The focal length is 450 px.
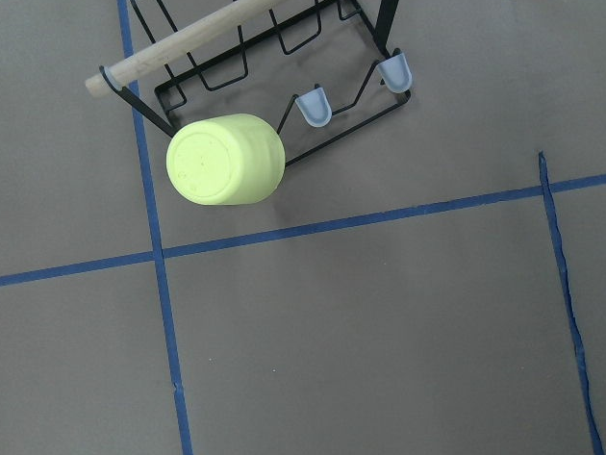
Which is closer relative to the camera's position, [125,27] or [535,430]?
[535,430]

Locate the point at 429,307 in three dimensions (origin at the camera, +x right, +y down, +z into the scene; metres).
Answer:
(0.128, 0.081, 0.452)

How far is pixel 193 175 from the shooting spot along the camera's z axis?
1.012ft

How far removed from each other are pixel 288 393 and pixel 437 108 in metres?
0.329

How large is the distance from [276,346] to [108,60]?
0.349 m

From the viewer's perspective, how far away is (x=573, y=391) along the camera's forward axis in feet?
1.456

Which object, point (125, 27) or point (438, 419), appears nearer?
point (438, 419)

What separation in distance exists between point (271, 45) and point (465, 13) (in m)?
0.205

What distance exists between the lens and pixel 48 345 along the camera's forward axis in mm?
457

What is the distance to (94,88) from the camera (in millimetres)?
287

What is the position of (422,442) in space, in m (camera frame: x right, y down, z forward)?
(0.119, 0.214, 0.444)

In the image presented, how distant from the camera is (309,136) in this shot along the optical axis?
46.3cm

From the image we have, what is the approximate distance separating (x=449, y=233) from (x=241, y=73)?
0.889 ft

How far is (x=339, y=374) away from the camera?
17.70 inches

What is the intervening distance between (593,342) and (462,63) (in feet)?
1.029

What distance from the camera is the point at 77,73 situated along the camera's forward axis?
0.473 meters

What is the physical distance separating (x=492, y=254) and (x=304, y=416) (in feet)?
0.818

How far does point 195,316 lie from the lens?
1.495 ft

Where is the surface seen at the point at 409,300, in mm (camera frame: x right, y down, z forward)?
(107, 74, 453)

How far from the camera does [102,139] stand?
468 mm
